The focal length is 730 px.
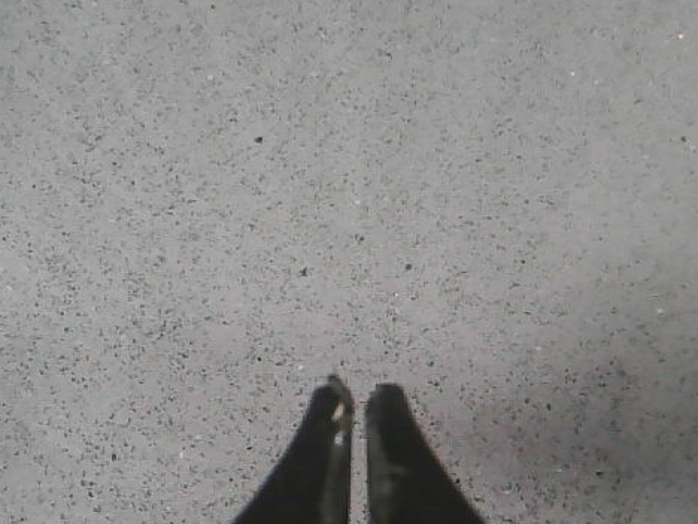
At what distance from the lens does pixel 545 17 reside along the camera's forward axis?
0.470 metres

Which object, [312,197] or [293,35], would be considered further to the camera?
[293,35]

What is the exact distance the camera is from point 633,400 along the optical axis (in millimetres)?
385

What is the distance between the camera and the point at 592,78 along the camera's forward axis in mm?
452

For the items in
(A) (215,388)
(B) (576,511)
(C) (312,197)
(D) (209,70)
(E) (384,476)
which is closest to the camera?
(E) (384,476)

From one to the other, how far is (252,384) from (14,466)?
0.130m

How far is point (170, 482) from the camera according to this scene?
0.383 m

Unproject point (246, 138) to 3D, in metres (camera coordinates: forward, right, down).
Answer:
(0.452, -0.064, -0.077)

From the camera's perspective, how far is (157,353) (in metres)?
0.407

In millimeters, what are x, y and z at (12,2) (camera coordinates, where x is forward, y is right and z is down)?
(497, -229, -177)

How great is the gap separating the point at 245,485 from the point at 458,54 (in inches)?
11.39

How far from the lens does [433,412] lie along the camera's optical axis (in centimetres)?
38.8

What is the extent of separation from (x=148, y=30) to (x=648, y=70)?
1.058ft

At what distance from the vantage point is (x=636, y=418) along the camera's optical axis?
38.1 cm

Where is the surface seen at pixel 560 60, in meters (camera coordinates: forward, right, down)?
(0.458, 0.133, -0.127)

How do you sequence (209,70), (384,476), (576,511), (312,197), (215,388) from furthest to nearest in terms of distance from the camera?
(209,70) > (312,197) > (215,388) > (576,511) > (384,476)

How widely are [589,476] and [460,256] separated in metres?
0.133

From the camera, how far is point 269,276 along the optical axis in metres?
0.420

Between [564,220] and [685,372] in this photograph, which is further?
[564,220]

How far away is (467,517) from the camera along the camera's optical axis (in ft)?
0.261

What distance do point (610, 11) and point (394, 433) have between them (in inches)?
17.53

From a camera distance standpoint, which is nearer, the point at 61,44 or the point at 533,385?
the point at 533,385

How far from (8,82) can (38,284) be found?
0.472ft
